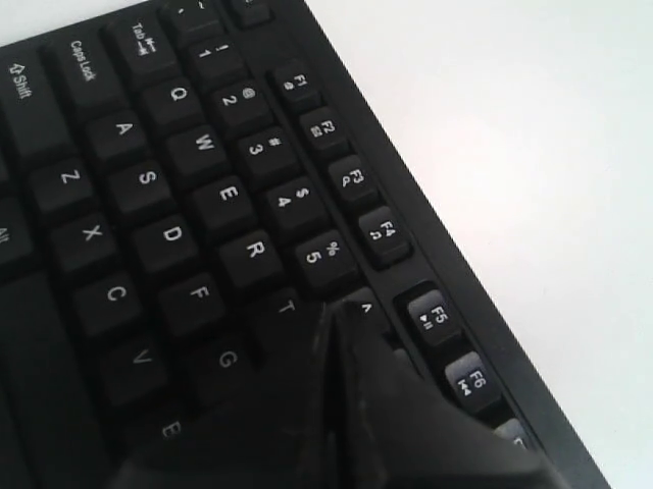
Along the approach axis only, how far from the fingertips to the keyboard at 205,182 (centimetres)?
The keyboard at 205,182: 4.4 centimetres.
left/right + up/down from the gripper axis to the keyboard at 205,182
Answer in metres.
It's 0.037 metres to the left and 0.033 metres up.
